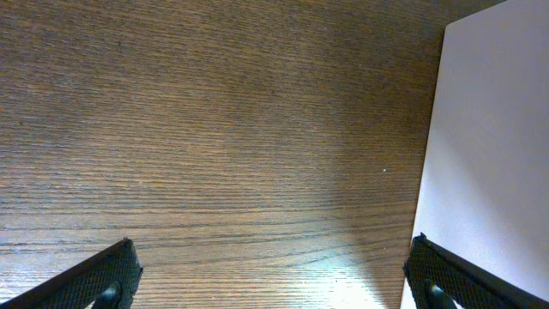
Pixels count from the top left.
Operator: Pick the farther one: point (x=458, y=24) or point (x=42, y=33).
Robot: point (x=458, y=24)
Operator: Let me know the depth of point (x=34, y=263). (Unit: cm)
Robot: about 13.6 cm
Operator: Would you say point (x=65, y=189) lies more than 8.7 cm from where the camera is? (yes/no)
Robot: yes
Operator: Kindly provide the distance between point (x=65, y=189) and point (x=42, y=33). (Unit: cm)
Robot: about 7.2 cm
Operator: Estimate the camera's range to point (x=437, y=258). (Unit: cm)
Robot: about 7.8 cm
